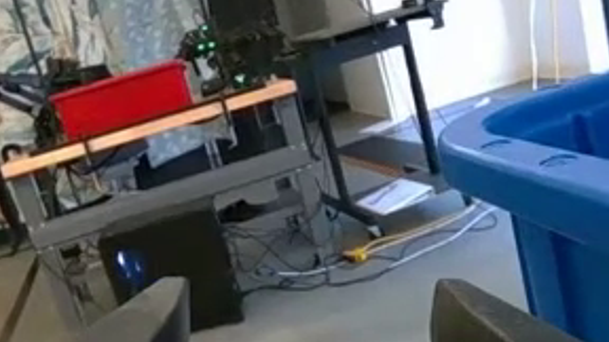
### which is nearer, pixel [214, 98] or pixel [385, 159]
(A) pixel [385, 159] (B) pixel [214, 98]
B

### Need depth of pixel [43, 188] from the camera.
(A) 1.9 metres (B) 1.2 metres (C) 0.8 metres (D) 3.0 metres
D

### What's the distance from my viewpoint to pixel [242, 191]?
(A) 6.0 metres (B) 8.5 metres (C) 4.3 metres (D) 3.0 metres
D

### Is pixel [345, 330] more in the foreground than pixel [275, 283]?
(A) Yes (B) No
A

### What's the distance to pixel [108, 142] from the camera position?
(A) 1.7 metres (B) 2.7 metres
B

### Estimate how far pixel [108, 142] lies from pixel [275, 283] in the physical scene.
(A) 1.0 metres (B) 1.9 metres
A

